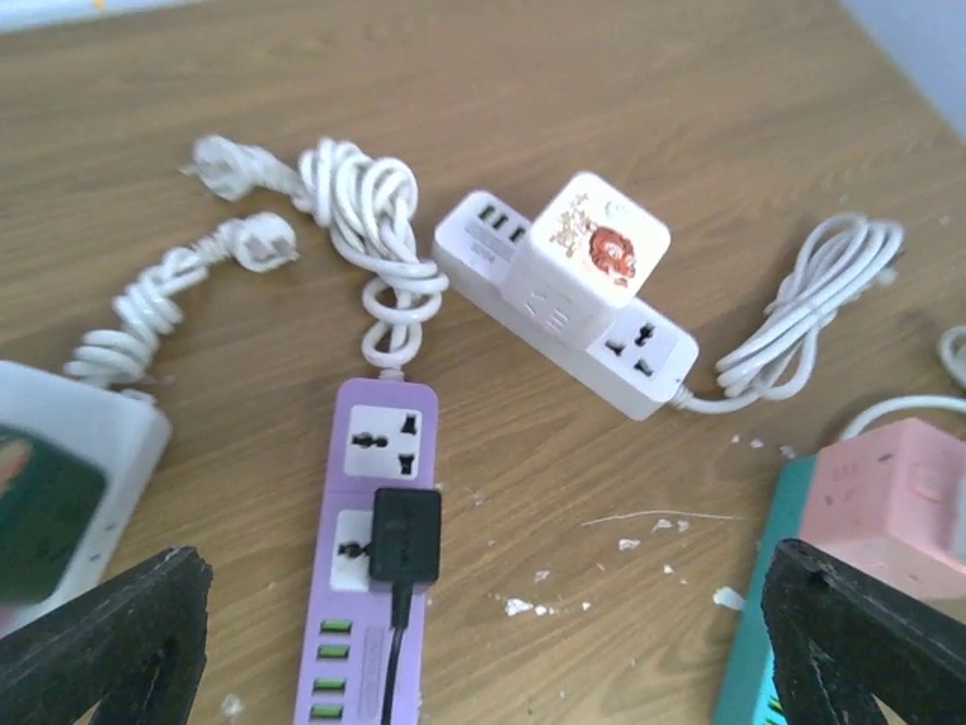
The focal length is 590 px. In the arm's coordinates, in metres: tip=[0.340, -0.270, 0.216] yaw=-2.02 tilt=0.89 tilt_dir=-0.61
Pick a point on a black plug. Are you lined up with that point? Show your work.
Black plug: at (408, 514)
Where the gripper would land if lowered vertically: (415, 612)
Error right in the image ≈ -0.005 m
Error up in the image ≈ 0.033 m
Image right, in the arm's axes = (cos(yaw), sin(yaw)) = (cos(-2.02), sin(-2.02)) = (-0.434, -0.901)
Image up, in the arm's axes = (-sin(yaw), cos(yaw)) = (0.901, -0.434)
Move = error right · image right + error up · image up = -0.005 · (-0.434, -0.901) + 0.033 · (0.901, -0.434) = (0.032, -0.010) m
New position = tip + move = (0.340, -0.270) + (0.032, -0.010) = (0.372, -0.280) m
Distance to move = √(0.032² + (-0.010)²) = 0.034 m
Lined up (within 0.02 m)? 0.034 ≥ 0.02, so no
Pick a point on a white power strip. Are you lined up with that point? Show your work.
White power strip: at (636, 366)
Where the gripper would land if lowered vertically: (415, 612)
Error right in the image ≈ 0.117 m
Error up in the image ≈ 0.124 m
Image right, in the arm's axes = (cos(yaw), sin(yaw)) = (cos(-2.02), sin(-2.02)) = (-0.434, -0.901)
Image up, in the arm's axes = (-sin(yaw), cos(yaw)) = (0.901, -0.434)
Move = error right · image right + error up · image up = 0.117 · (-0.434, -0.901) + 0.124 · (0.901, -0.434) = (0.061, -0.159) m
New position = tip + move = (0.340, -0.270) + (0.061, -0.159) = (0.401, -0.429) m
Distance to move = √(0.061² + (-0.159)²) = 0.170 m
Lined up (within 0.02 m)? 0.170 ≥ 0.02, so no
